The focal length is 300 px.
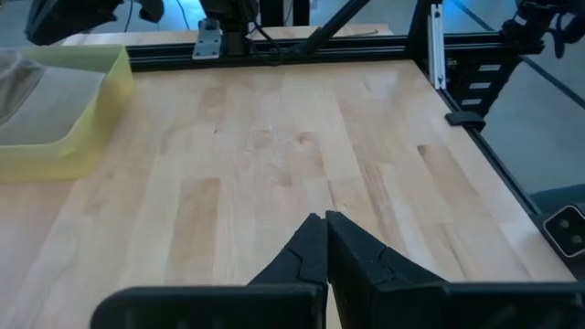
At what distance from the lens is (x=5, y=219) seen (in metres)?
0.343

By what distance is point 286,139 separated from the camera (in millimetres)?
442

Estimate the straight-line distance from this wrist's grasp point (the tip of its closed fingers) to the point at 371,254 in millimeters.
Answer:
40

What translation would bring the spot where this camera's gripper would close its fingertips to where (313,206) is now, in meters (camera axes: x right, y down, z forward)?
(0.013, 0.029, 0.250)

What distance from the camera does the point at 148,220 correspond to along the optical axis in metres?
0.345

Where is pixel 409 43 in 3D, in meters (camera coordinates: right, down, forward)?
(0.230, -0.251, 0.594)

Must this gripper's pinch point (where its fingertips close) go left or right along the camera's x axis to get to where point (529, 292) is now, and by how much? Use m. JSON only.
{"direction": "right", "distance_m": 0.018}

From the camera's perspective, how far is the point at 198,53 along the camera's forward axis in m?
0.570

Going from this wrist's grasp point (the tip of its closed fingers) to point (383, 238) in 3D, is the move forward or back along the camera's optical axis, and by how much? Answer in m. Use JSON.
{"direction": "forward", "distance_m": 0.222}

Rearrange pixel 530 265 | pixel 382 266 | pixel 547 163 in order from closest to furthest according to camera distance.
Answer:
pixel 382 266, pixel 530 265, pixel 547 163

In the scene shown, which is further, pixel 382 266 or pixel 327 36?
pixel 327 36

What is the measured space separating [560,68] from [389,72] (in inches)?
102.03

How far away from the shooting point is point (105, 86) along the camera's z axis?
1.383ft

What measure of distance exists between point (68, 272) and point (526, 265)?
18.84 inches

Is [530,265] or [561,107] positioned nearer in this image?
[530,265]

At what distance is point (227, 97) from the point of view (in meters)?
0.513

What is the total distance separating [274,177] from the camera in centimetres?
39.1

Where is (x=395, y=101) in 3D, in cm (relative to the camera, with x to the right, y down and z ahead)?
(17.2, -11.2, 50.6)

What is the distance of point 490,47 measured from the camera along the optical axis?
608mm

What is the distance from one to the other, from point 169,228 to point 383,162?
28.7 centimetres

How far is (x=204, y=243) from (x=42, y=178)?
240 mm

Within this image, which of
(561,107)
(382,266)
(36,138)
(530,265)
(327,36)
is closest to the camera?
(382,266)

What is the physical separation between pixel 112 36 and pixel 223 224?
59.2 cm

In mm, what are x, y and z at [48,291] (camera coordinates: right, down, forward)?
(-243, 122, 289)

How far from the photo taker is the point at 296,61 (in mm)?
586

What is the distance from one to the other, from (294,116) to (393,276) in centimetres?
43.0

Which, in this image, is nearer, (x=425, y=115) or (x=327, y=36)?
(x=425, y=115)
